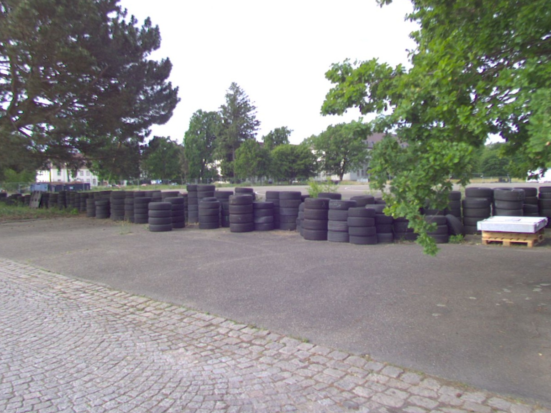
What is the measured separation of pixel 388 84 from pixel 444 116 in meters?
1.17

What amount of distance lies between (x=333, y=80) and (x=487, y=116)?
283 centimetres

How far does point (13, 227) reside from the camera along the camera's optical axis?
61.1 ft

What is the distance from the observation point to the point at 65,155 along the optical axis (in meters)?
22.9

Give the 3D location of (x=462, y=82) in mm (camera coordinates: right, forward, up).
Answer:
(1795, 4322, 1156)

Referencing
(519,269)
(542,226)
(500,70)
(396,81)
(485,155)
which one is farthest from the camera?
(542,226)

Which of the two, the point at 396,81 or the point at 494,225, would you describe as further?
the point at 494,225

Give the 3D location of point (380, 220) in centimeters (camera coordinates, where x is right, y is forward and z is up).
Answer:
(243, 1058, -30)

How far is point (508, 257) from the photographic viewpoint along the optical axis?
866 centimetres

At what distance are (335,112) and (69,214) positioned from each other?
20.5 meters

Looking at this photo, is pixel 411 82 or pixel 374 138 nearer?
pixel 374 138

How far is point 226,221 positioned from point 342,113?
8.79 m

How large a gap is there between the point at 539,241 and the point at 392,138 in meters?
6.71

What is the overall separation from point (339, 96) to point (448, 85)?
5.55 feet

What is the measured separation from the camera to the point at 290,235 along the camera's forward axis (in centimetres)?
1293

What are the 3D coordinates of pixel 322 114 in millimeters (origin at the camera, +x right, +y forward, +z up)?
(597, 5711, 1130)

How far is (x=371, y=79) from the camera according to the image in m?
5.69

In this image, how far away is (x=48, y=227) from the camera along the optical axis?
17.6m

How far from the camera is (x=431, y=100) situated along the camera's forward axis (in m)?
5.15

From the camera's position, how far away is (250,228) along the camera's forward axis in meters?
12.8

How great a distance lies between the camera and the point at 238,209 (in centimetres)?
1261

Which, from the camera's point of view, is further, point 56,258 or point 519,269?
point 56,258

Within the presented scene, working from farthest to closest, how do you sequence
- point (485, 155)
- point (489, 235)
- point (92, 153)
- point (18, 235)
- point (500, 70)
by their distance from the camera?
1. point (92, 153)
2. point (18, 235)
3. point (489, 235)
4. point (500, 70)
5. point (485, 155)
